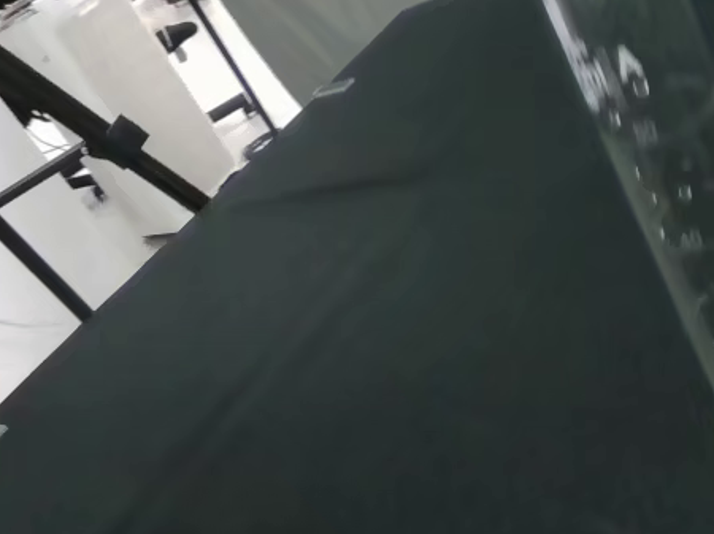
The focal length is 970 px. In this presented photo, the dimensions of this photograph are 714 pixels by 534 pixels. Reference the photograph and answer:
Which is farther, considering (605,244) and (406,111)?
(406,111)

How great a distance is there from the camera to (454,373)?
0.449 metres

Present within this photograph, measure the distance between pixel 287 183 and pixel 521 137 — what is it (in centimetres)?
21.4

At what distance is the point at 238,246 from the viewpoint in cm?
70.7

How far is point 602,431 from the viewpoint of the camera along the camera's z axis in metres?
0.372

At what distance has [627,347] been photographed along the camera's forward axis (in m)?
0.404

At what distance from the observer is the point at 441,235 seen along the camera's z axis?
0.564 m

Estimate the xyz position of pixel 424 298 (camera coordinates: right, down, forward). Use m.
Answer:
(0.036, 0.017, 0.517)

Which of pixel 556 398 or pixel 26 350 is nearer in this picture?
pixel 556 398

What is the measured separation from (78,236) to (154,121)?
416mm

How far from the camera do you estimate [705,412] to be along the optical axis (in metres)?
0.354

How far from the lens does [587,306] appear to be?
0.439 m

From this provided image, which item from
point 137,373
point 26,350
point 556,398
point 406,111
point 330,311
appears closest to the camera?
point 556,398

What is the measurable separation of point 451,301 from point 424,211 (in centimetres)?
11.3

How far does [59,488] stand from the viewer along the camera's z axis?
0.547 m

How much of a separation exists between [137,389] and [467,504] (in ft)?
0.934

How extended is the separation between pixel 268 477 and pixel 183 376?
144 mm

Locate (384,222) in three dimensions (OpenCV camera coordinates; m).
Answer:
(0.018, -0.028, 0.616)

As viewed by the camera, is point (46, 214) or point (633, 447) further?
point (46, 214)

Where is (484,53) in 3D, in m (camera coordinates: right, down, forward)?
(0.103, -0.173, 0.776)

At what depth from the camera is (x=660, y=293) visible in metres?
0.421

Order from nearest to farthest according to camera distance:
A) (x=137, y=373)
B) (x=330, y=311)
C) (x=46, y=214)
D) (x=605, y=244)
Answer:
(x=605, y=244), (x=330, y=311), (x=137, y=373), (x=46, y=214)

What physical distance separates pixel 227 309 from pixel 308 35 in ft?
4.882
